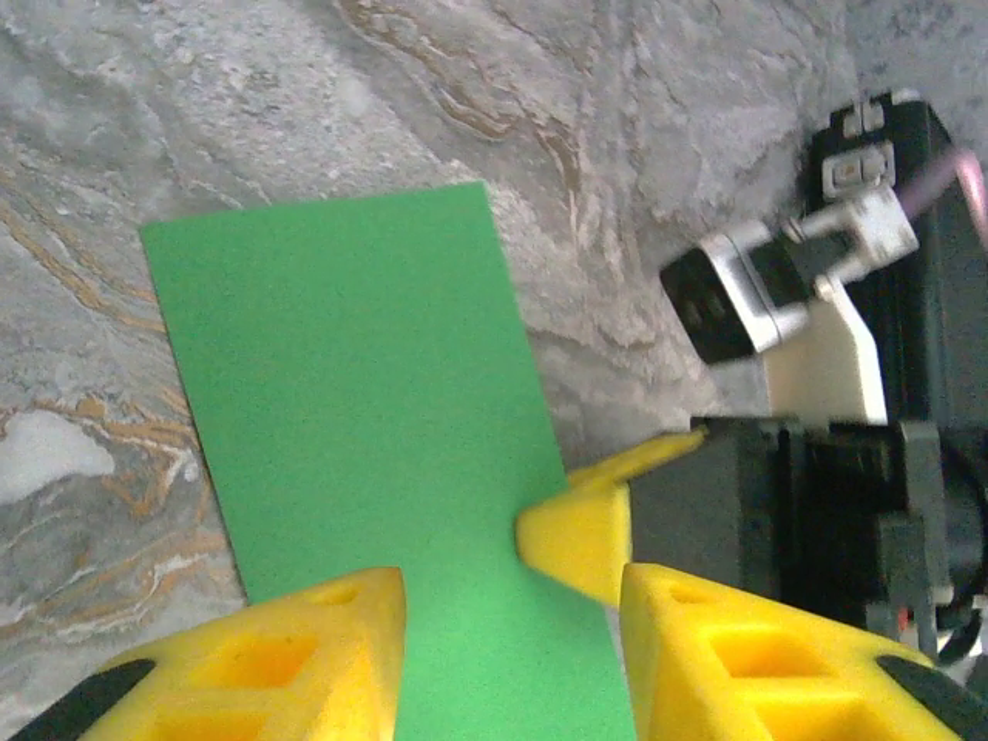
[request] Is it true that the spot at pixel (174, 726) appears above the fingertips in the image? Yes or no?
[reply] No.
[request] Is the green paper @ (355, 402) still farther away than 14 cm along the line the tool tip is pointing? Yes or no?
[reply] no
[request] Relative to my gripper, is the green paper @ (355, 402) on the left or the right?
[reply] It's left for the green paper @ (355, 402).
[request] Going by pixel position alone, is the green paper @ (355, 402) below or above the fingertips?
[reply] The green paper @ (355, 402) appears above the fingertips in the photo.
